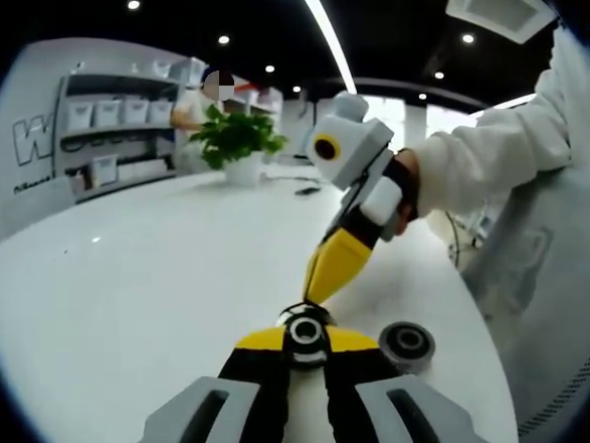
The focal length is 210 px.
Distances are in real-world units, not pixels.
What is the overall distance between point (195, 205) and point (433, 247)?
516mm

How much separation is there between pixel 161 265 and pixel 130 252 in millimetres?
82

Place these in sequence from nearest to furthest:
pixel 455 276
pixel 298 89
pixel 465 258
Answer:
pixel 455 276
pixel 465 258
pixel 298 89

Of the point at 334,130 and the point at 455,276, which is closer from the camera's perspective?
the point at 334,130

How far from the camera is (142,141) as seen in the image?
6.721 feet

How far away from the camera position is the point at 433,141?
0.583ft

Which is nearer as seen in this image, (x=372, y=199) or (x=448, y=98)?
(x=372, y=199)

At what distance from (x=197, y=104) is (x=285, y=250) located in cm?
142.9

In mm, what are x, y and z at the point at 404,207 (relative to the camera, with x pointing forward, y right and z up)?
(180, 101, 13)

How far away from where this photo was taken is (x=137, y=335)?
11.7 centimetres

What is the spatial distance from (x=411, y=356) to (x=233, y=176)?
0.766m

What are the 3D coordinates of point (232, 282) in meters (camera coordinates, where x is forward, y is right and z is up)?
(0.204, -0.063, -0.061)

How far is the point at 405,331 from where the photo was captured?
11.8 centimetres

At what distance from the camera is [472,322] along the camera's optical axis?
132mm

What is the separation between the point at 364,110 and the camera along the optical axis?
0.177 meters

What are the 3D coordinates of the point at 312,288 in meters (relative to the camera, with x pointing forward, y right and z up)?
(0.131, 0.011, -0.042)

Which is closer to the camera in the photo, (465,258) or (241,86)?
(465,258)

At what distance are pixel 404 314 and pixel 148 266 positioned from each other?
0.937 ft

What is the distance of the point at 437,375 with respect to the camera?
9.3 cm

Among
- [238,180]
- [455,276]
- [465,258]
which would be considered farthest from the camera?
[465,258]

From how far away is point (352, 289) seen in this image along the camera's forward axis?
0.655ft

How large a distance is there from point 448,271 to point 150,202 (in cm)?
70.3

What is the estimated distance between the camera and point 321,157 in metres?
0.202
